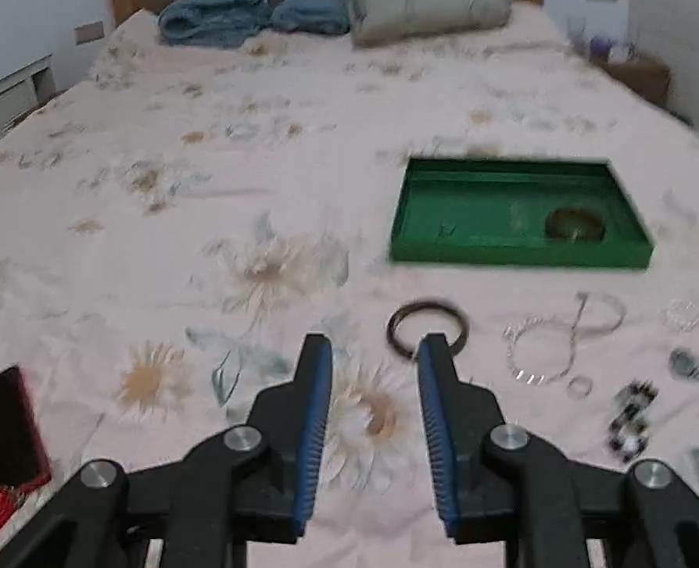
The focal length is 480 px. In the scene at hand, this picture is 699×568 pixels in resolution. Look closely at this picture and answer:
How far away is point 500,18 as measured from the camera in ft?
4.330

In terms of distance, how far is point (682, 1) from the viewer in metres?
1.286

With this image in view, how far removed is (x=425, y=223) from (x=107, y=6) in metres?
2.013

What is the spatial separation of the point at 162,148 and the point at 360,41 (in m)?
0.816

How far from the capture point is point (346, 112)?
0.929 metres

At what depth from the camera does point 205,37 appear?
4.753 ft

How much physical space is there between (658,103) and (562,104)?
108.6cm

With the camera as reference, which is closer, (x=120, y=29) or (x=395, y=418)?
(x=395, y=418)

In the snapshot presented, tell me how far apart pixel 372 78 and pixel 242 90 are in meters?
0.335

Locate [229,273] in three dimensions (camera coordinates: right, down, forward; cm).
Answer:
(-13.6, -1.1, 53.6)

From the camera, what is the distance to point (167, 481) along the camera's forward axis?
77 mm

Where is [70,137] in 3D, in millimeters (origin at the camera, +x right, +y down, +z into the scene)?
(-704, -341, 1015)

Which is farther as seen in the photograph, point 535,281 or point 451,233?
point 451,233

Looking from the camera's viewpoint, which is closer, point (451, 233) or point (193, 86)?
point (451, 233)

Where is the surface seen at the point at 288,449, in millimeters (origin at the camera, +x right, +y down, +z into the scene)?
(-11, 30, 83)

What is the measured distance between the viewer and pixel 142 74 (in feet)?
4.565

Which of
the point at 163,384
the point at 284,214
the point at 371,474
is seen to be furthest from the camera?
the point at 284,214

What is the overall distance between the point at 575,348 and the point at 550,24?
4.743ft

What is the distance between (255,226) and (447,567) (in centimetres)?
46.2

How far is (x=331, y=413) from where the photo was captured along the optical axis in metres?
0.379

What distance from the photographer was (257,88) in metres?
1.141

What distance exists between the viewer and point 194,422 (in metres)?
0.377

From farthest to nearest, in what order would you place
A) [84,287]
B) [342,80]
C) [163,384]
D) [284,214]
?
[342,80] > [284,214] > [84,287] > [163,384]
